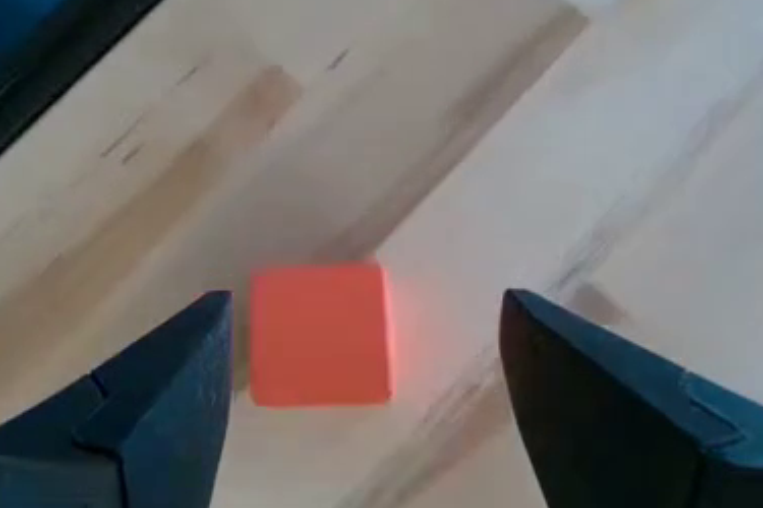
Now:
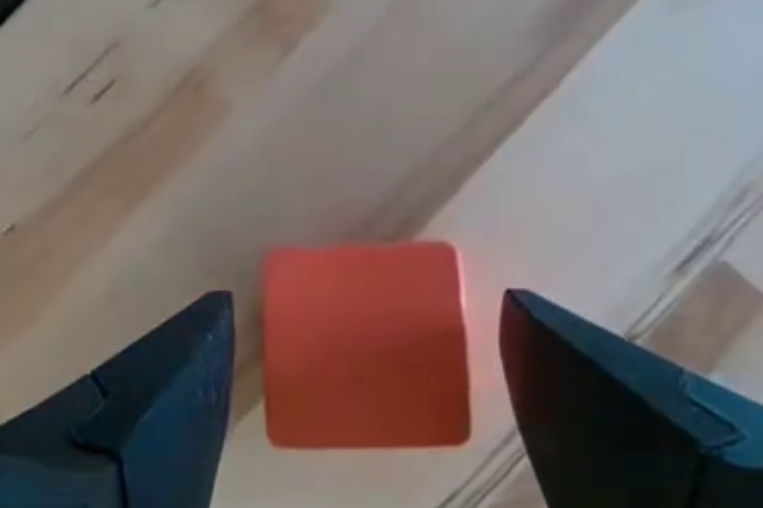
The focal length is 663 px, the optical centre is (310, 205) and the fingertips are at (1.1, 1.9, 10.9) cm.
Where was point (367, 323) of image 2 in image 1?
[325, 316]
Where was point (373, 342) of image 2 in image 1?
[329, 330]
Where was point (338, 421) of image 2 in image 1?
[305, 386]
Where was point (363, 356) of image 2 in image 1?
[322, 340]
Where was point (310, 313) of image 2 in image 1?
[285, 314]
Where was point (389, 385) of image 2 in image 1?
[340, 360]
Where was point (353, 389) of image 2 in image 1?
[315, 363]
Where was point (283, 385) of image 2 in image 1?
[264, 363]
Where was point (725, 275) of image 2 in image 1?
[590, 292]
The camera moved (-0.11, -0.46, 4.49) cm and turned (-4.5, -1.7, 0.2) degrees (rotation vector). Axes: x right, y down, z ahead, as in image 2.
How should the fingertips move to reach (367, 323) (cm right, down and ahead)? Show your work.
Match in image 1: (325, 316)
Lens distortion: small
Without the rotation = (325, 316) rotated by (4.5, 1.7, -0.2) degrees = (345, 263)
Shift in y = 263 - 323 = -60 px
Pixels from centre = 263 - 205 = 58 px
Depth = (focal length × move down - pixels from centre × move ahead) / shift = (663 × (-0.46) - 58 × 4.49) / (-60) = (-304.98 - 260.42) / (-60) = -565.4 / (-60) = 9.4 cm
Right of the camera = (x - centre x) × depth / focal length = (367 - 310) × 9.4 / 663 = 0.8 cm
Down from the camera = (y - centre y) × depth / focal length = (323 - 205) × 9.4 / 663 = 1.7 cm
Offset = (right, down, depth) - fingertips = (0.8, 1.7, 9.4) - (1.1, 1.9, 10.9) = (-0.3, -0.2, -1.5) cm
Would closing now pinch that exact spot? yes
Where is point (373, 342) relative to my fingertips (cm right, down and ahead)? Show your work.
Match in image 1: (329, 330)
Lens distortion: small
Without the rotation = (329, 330) rotated by (4.5, 1.7, -0.2) degrees = (349, 277)
Shift in y = 277 - 342 = -65 px
Pixels from centre = 277 - 205 = 72 px
Depth = (focal length × move down - pixels from centre × move ahead) / shift = (663 × (-0.46) - 72 × 4.49) / (-65) = (-304.98 - 323.28) / (-65) = -628.26 / (-65) = 9.7 cm
Right of the camera = (x - centre x) × depth / focal length = (373 - 310) × 9.7 / 663 = 0.9 cm
Down from the camera = (y - centre y) × depth / focal length = (342 - 205) × 9.7 / 663 = 2.0 cm
Offset = (right, down, depth) - fingertips = (0.9, 2.0, 9.7) - (1.1, 1.9, 10.9) = (-0.2, 0.1, -1.2) cm
Would closing now pinch that exact spot? yes
